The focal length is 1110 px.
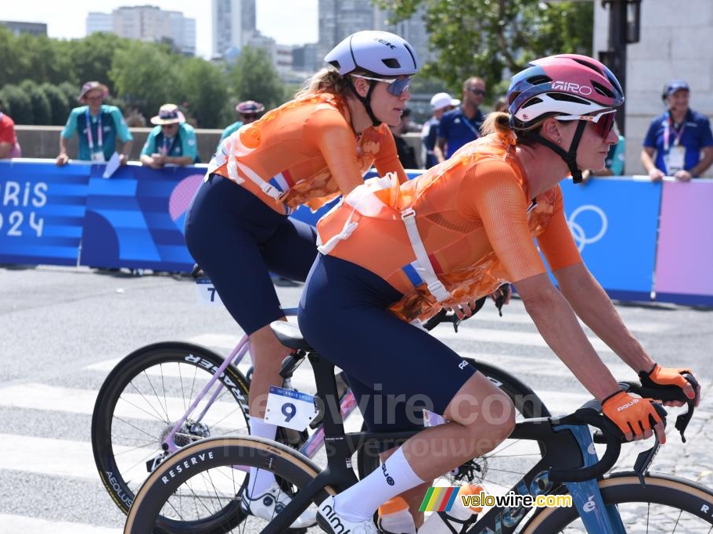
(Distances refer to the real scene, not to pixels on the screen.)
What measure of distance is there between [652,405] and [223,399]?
2326 mm

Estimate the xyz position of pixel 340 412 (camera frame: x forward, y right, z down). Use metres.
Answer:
(3.69, -0.05, 0.48)

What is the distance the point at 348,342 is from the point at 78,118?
11.3 meters

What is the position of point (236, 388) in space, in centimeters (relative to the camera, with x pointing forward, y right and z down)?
(479, -51, 52)

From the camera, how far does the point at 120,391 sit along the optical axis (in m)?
4.81

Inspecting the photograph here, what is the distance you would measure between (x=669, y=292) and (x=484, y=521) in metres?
8.13

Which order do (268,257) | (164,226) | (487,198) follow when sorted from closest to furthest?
(487,198) < (268,257) < (164,226)

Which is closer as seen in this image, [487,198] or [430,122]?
[487,198]

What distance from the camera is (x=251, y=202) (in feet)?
15.1

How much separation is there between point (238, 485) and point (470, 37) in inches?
1494

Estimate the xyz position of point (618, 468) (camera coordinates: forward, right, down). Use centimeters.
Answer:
(560, 132, 102)

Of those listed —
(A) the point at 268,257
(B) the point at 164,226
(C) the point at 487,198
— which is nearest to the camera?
(C) the point at 487,198

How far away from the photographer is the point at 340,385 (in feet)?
13.9

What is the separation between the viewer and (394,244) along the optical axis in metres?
3.41

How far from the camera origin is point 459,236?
11.0 feet

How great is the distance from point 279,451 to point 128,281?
9148mm

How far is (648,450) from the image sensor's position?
314 cm

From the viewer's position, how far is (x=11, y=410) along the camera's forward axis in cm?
680

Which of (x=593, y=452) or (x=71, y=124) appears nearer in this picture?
(x=593, y=452)

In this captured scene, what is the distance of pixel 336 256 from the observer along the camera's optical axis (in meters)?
3.49

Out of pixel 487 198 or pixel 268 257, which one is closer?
pixel 487 198

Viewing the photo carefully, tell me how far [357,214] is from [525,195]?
20.8 inches

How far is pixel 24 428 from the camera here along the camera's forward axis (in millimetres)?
6421
